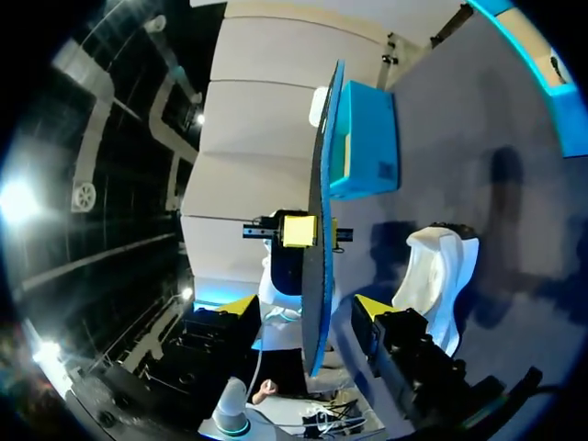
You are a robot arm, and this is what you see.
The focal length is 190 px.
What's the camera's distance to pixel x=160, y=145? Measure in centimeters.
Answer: 355.4
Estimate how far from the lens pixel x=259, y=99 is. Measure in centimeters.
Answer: 160.9
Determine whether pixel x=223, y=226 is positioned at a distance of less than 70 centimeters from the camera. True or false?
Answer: false
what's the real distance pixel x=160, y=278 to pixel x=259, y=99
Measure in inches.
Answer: 223.1
